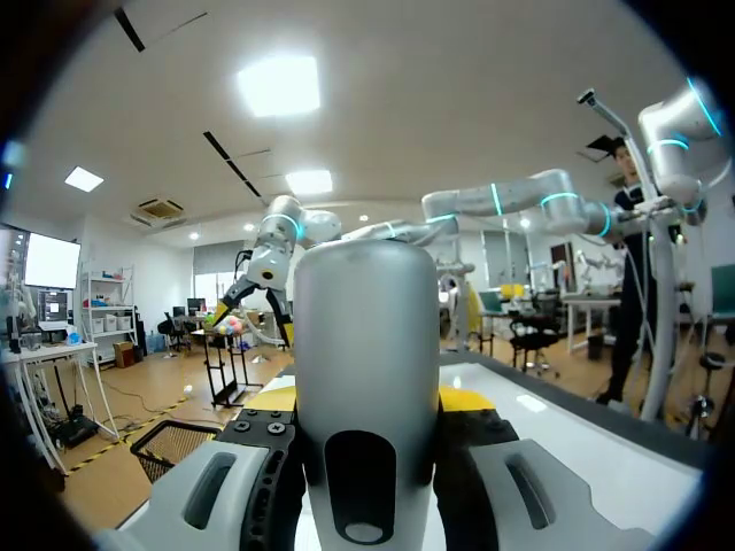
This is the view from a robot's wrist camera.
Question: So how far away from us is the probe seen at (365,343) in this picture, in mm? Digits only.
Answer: 71

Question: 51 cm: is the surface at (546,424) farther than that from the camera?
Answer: no

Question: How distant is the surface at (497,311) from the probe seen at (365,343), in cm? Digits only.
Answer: 246.5

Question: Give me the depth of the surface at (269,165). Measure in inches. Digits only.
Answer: 100.6

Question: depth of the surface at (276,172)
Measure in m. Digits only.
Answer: 2.765

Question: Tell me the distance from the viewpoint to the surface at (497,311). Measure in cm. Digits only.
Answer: 218.6

